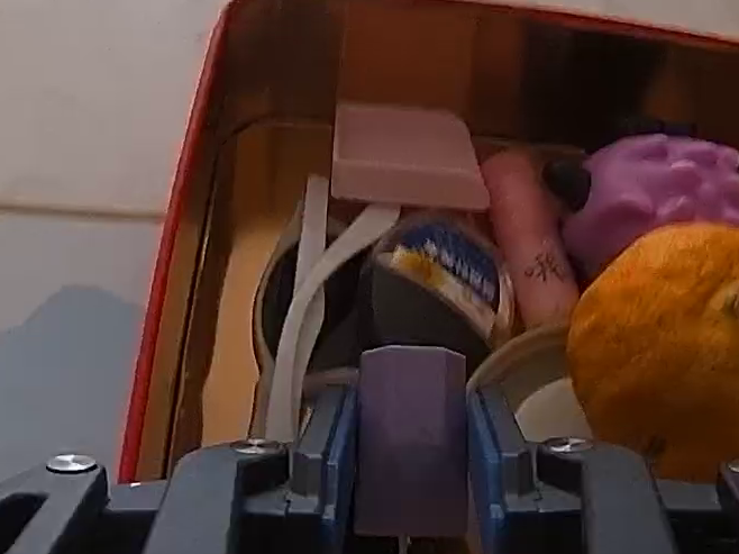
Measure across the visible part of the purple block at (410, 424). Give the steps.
True size: about 3.4 cm
Opposite edges: (410, 538), (411, 346)
Apparent size = sqrt((411 - 410)^2 + (538 - 346)^2) = 192 px
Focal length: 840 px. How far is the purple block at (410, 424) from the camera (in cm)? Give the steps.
Distance = focal length * true size / apparent size = 840 * 3.4 / 192 = 14.9 cm
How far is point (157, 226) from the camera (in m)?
0.233
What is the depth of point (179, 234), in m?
0.164
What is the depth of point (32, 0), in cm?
28.1
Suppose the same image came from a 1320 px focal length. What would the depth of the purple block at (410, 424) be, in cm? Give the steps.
Distance = focal length * true size / apparent size = 1320 * 3.4 / 192 = 23.4 cm
